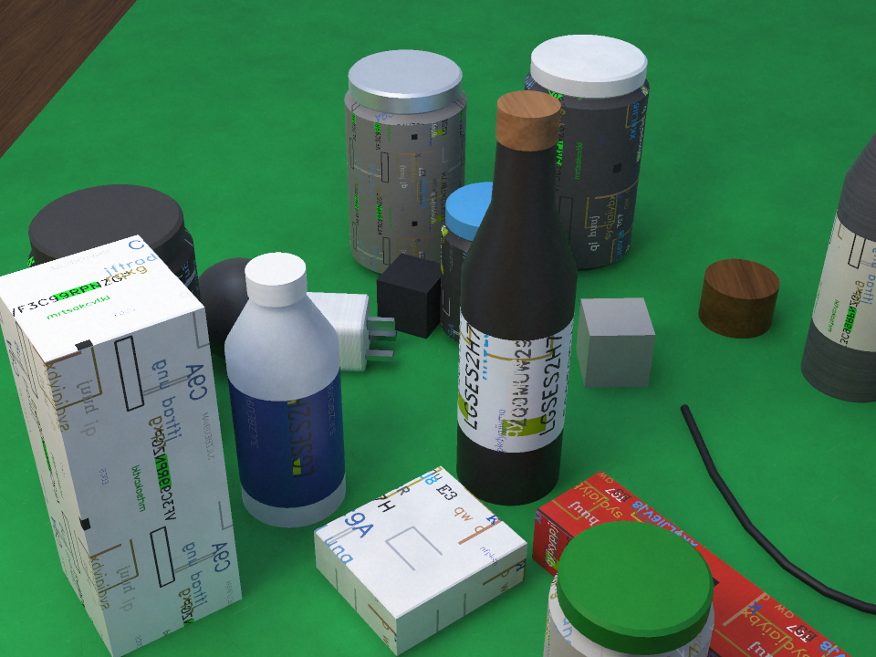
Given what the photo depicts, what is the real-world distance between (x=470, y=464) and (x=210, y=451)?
171 mm

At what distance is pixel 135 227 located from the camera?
0.617 m

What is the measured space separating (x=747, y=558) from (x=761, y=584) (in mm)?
18

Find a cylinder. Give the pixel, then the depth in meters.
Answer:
(738,298), 0.781 meters

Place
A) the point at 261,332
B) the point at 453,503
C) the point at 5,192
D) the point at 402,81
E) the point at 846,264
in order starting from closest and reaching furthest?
the point at 261,332 → the point at 453,503 → the point at 846,264 → the point at 402,81 → the point at 5,192

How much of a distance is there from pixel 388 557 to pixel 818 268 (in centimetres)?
44.0

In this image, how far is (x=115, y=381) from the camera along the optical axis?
495 millimetres

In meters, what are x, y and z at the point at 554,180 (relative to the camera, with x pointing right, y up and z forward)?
(0.056, 0.072, 0.573)

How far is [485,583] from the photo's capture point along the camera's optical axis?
599 mm

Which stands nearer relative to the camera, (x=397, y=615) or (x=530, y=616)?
(x=397, y=615)

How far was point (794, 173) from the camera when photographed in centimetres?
98.9

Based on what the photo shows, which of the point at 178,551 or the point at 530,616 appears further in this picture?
the point at 530,616

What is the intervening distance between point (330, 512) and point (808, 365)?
32.2 centimetres

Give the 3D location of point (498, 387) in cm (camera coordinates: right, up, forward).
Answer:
(3.2, -3.1, 61.9)

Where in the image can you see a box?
(125, 437)

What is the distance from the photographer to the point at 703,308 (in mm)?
807

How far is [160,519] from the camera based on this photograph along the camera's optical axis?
0.548 m

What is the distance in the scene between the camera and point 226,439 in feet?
2.330

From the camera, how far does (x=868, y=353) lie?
0.722 m
